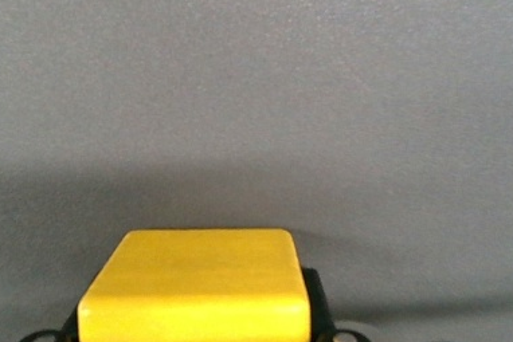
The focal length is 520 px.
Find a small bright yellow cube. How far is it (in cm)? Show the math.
Position in the image: (195, 315)
Opposite edges: (79, 334), (309, 334)
Size in the image = 309 - 79 = 230 px
Real size ~ 4.6 cm
Distance from the camera = focal length * real size / size in the image = 520 * 4.6 / 230 = 10.4 cm
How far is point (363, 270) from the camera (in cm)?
15.3
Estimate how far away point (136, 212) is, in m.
0.152
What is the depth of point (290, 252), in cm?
12.9
